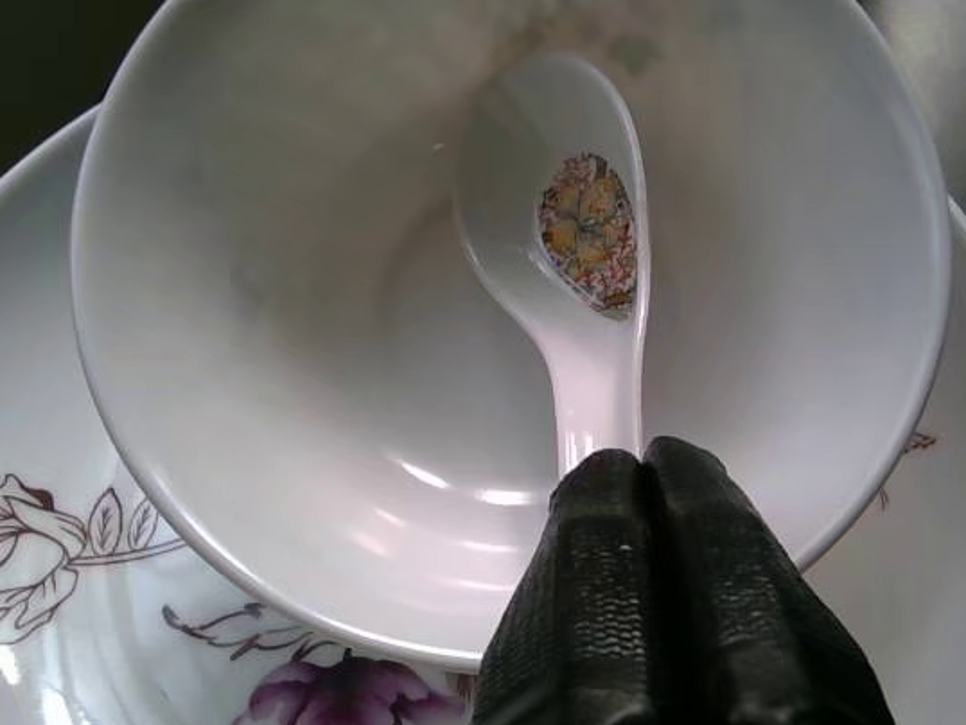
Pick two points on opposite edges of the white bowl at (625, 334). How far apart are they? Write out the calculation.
True size: about 12.2 cm
Endpoints: (79, 334), (941, 334)
Apparent size = 941 - 79 = 862 px
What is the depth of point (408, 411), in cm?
14.3
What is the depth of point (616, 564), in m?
0.067
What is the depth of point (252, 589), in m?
0.095
